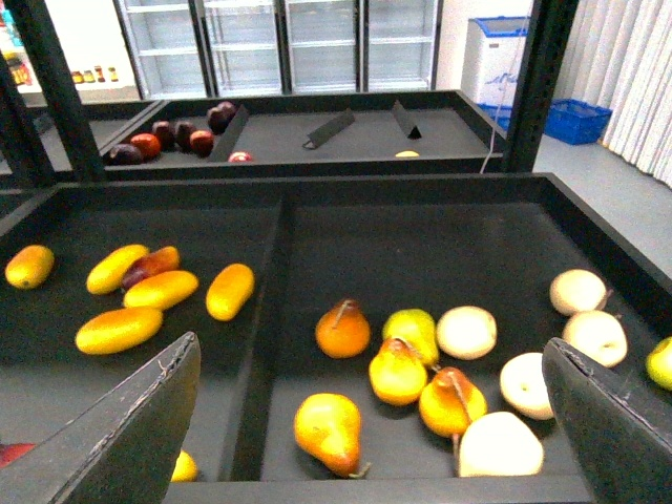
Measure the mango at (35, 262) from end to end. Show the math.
True size ≈ 9.7 cm
Endpoints: (12, 285), (49, 249)
Size in pixels = √((49 − 12)² + (285 − 249)²) = 52 px
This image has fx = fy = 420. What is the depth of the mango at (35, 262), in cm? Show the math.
Depth = focal length × true size ÷ size in pixels = 420 × 9.7 ÷ 52 = 78.3 cm
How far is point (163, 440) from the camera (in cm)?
8.2
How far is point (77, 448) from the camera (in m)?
0.06
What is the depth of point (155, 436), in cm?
8.0
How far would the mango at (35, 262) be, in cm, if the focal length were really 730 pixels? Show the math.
Depth = focal length × true size ÷ size in pixels = 730 × 9.7 ÷ 52 = 136.2 cm
